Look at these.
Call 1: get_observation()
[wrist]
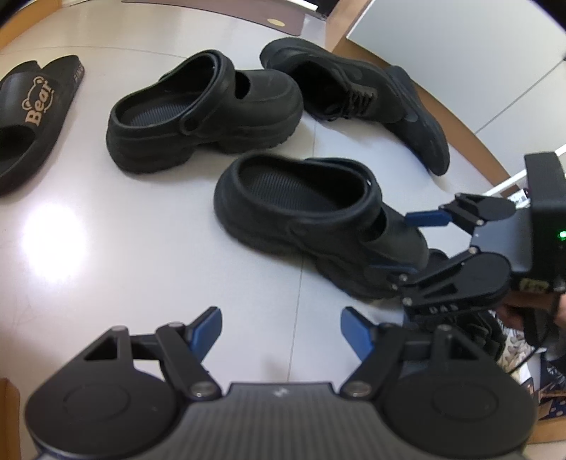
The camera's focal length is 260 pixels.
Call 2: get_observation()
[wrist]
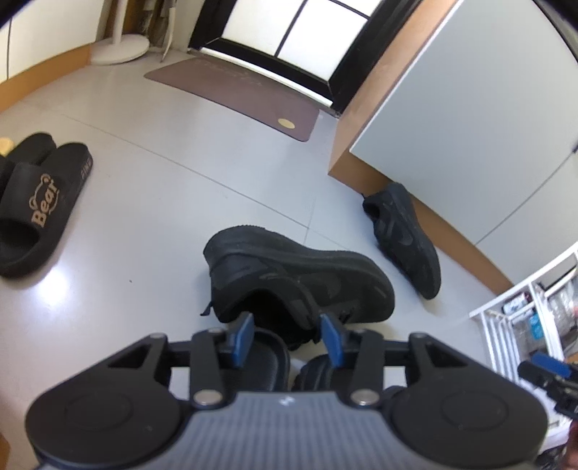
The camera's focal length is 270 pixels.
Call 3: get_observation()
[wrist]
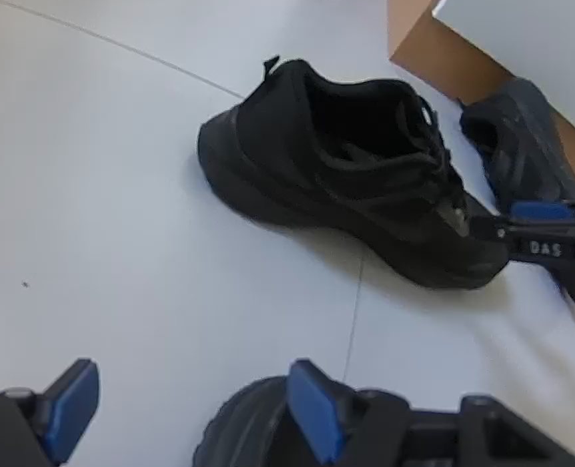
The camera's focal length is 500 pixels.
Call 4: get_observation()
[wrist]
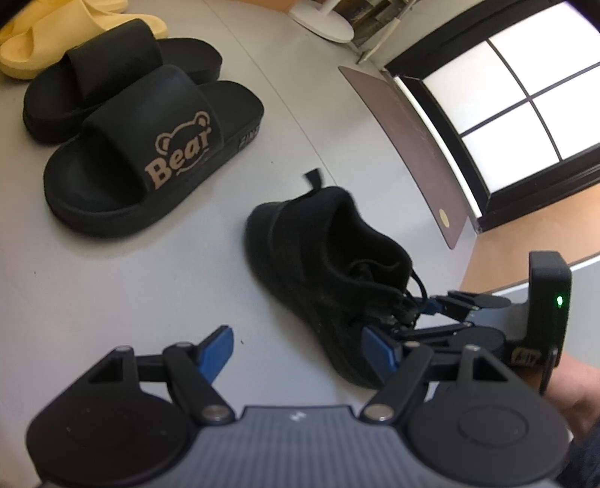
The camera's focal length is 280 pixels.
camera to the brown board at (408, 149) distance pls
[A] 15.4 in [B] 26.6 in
B
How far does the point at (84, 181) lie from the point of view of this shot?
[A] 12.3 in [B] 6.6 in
B
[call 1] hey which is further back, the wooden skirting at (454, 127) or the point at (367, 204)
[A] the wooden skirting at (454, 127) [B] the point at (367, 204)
A
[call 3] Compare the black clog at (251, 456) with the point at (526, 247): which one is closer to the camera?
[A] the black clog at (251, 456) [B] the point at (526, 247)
A
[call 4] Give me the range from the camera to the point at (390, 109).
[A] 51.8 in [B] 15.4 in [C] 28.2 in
C
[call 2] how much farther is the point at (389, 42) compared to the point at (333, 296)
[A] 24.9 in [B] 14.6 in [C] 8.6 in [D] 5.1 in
B
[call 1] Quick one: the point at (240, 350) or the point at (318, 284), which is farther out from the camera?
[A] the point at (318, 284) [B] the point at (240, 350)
A
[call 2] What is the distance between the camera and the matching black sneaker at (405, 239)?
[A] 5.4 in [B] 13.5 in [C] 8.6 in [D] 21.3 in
D
